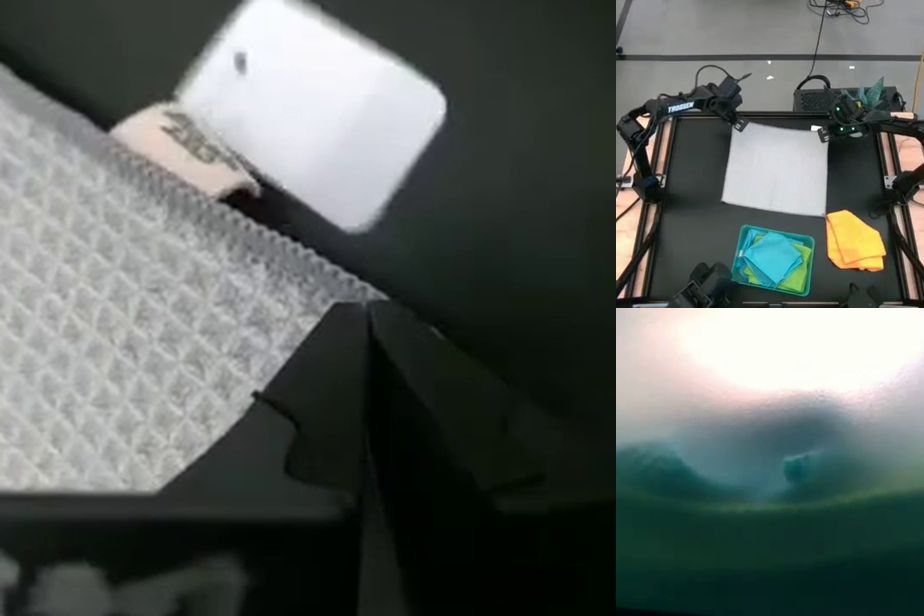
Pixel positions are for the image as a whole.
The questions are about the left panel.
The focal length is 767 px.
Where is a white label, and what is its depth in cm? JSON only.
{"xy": [319, 106], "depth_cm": 16.7}
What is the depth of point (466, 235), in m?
0.157
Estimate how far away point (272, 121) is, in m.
0.168
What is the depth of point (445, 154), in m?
0.160
